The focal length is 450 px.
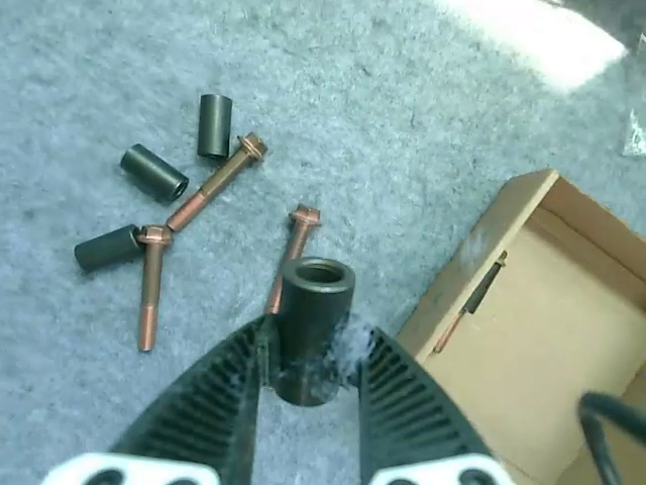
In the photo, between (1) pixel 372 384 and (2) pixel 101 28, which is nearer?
(1) pixel 372 384

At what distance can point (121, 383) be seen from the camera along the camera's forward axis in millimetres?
274

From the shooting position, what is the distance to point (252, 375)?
103 millimetres

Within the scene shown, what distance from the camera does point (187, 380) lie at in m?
0.096

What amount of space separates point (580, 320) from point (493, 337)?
59 millimetres

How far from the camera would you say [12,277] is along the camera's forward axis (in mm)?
267

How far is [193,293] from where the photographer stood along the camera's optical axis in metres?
0.275

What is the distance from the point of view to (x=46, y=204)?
266 mm

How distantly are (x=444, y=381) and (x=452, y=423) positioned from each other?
21.3 centimetres

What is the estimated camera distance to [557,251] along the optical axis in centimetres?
29.0

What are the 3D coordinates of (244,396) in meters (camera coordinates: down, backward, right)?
(0.032, -0.096, -0.019)

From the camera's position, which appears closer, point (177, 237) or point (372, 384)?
point (372, 384)

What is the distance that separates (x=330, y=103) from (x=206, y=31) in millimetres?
84

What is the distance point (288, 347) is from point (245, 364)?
0.037 ft

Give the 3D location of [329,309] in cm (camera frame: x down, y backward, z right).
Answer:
(1.5, -10.6, -0.1)

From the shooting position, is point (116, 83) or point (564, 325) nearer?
point (116, 83)

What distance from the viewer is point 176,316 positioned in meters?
0.275

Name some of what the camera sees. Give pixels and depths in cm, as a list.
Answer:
- dark sleeve (308,328): 10.7 cm
- cardboard box (474,253): 25.6 cm
